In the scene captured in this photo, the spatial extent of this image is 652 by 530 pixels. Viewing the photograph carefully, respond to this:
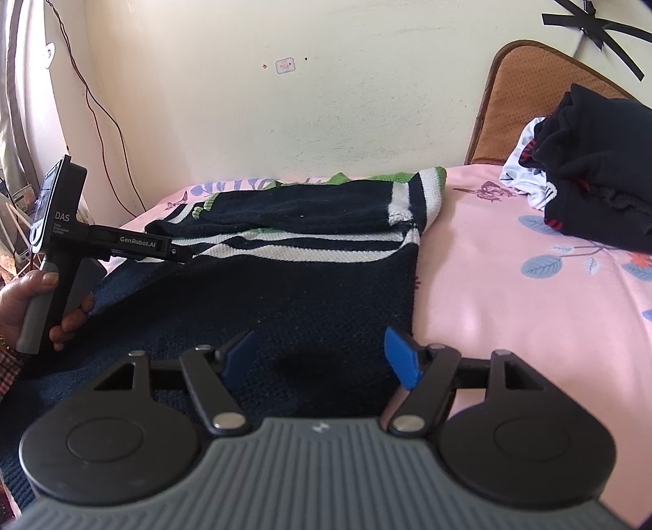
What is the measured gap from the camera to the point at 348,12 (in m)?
0.34

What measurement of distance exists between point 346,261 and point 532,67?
0.40m

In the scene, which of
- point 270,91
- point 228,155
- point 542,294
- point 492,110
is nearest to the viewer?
point 542,294

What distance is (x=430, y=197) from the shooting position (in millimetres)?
278

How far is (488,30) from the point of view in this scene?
0.928ft

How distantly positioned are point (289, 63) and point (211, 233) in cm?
32.3

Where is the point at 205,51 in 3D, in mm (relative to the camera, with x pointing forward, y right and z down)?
(445, -221, -410)

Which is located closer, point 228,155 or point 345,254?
point 345,254

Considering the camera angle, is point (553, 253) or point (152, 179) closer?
point (553, 253)

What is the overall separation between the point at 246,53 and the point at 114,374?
553 mm

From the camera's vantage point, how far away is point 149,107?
0.55 m

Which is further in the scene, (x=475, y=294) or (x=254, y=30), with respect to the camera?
(x=254, y=30)

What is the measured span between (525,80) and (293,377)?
1.525 feet

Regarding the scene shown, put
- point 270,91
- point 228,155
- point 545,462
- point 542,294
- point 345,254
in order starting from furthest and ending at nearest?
point 228,155, point 270,91, point 345,254, point 542,294, point 545,462

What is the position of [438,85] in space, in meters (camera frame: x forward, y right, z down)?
(0.366, 0.174, -0.265)

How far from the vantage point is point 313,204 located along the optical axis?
1.022ft

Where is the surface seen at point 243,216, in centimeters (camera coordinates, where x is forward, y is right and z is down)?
(32.8, -8.6, -5.4)

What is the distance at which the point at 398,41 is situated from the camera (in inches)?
13.72

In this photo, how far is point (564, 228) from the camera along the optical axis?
7.34 inches

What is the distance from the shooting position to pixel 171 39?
438mm

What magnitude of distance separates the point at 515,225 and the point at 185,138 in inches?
24.94

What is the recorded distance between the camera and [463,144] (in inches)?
15.85

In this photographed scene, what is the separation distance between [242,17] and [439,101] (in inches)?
14.46
